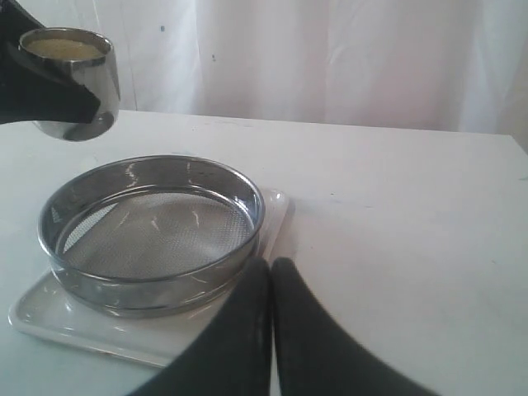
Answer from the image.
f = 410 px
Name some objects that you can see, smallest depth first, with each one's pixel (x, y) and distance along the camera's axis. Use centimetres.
white plastic tray: [45, 311], 33.9 cm
round metal sieve: [147, 236], 41.8 cm

